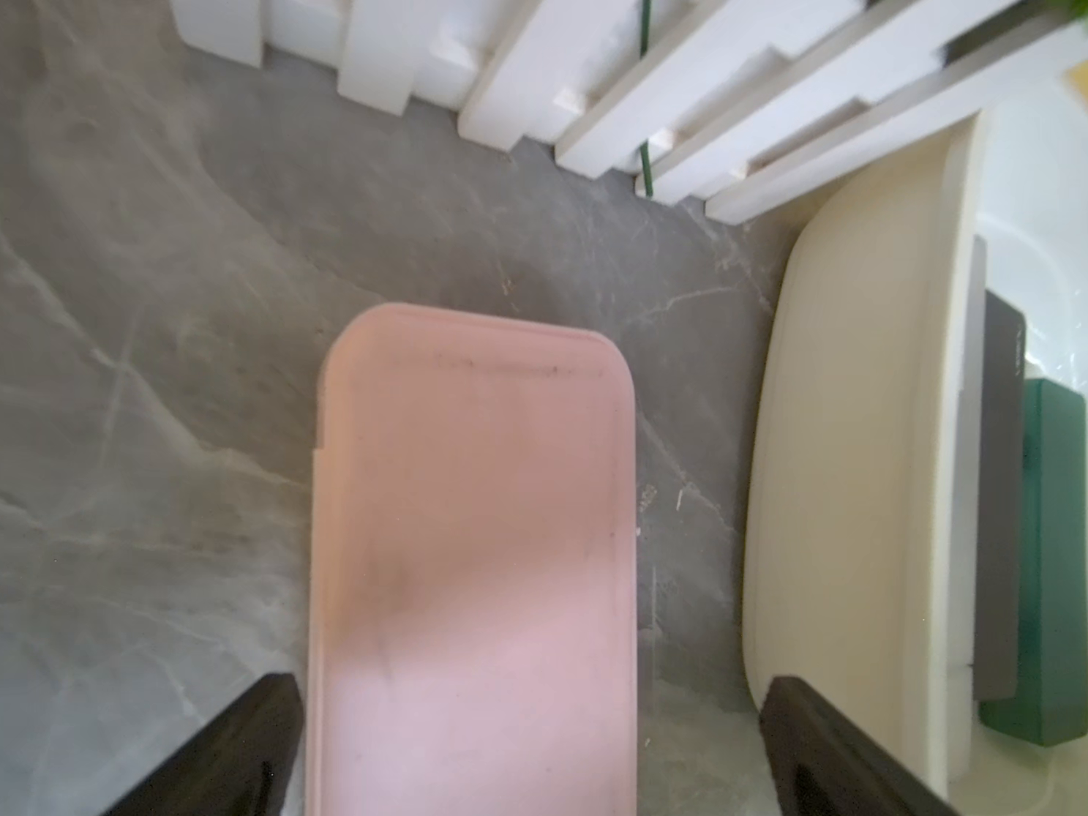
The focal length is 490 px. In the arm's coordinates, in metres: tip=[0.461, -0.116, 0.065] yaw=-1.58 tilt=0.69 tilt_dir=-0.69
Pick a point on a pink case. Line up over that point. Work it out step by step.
Pink case: pixel (472, 593)
Spot straight below the gripper: (468, 650)
Gap right in the picture ≈ 0.001 m
Gap up in the picture ≈ 0.013 m
Picture right, in the arm's axes = (cos(yaw), sin(yaw)) = (cos(-1.58), sin(-1.58)) = (-0.009, -1.000)
Picture up, in the arm's axes = (-sin(yaw), cos(yaw)) = (1.000, -0.009)
Move = gap right × picture right + gap up × picture up = 0.001 × (-0.009, -1.000) + 0.013 × (1.000, -0.009) = (0.013, -0.001) m
Goal = tip + move = (0.461, -0.116) + (0.013, -0.001) = (0.474, -0.117) m
Distance to move = √(0.013² + (-0.001)²) = 0.013 m
Already lined up (within 0.02 m)? 0.013 < 0.02, so yes
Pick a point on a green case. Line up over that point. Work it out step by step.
Green case: pixel (1043, 715)
Spot straight below the gripper: (468, 650)
Gap right in the picture ≈ 0.333 m
Gap up in the picture ≈ -0.090 m
Picture right, in the arm's axes = (cos(yaw), sin(yaw)) = (cos(-1.58), sin(-1.58)) = (-0.009, -1.000)
Picture up, in the arm's axes = (-sin(yaw), cos(yaw)) = (1.000, -0.009)
Move = gap right × picture right + gap up × picture up = 0.333 × (-0.009, -1.000) + (-0.090) × (1.000, -0.009) = (-0.093, -0.332) m
Goal = tip + move = (0.461, -0.116) + (-0.093, -0.332) = (0.368, -0.448) m
Distance to move = √((-0.093)² + (-0.332)²) = 0.345 m
Already lined up (within 0.02 m)? 0.345 ≥ 0.02, so no
